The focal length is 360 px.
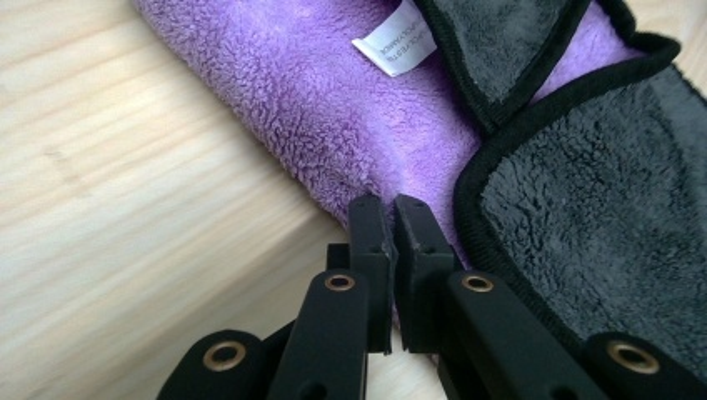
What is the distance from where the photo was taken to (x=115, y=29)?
125mm

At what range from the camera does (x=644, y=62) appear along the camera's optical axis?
192 millimetres

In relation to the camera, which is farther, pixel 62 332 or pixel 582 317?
pixel 582 317

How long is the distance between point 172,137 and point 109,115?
2.0cm

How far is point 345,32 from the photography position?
0.449 ft

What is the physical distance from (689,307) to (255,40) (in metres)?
0.195

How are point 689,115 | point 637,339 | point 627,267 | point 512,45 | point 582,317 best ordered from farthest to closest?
1. point 689,115
2. point 512,45
3. point 627,267
4. point 582,317
5. point 637,339

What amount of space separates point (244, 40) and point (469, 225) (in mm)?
96

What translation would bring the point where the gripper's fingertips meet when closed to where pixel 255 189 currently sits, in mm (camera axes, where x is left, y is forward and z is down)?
(41, 3, -11)

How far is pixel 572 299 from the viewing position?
129 mm

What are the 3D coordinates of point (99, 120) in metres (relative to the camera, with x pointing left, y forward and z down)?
(0.079, 0.111, -0.025)

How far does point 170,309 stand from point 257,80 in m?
0.069

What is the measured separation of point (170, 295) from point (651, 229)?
19.5 centimetres

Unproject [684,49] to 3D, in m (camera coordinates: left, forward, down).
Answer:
(-0.204, 0.222, -0.093)

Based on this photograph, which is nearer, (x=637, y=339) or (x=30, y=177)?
(x=637, y=339)

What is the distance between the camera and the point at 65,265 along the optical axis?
95 mm

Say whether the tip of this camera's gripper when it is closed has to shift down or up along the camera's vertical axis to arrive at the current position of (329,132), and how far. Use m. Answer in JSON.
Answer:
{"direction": "up", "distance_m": 0.026}

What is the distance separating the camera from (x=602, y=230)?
5.99 inches

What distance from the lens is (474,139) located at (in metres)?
0.147

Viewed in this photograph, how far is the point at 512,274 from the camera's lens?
0.119 meters

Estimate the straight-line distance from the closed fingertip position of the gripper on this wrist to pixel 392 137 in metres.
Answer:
0.030

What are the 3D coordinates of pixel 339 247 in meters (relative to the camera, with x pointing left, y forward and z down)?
(0.003, 0.087, 0.011)

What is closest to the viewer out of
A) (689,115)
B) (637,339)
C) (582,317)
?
(637,339)

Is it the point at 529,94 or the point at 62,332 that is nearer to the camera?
the point at 62,332

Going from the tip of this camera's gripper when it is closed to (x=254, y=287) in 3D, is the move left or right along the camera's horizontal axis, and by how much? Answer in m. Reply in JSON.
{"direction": "left", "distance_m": 0.038}

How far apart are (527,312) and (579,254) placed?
10.1 centimetres

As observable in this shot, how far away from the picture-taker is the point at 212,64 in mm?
117
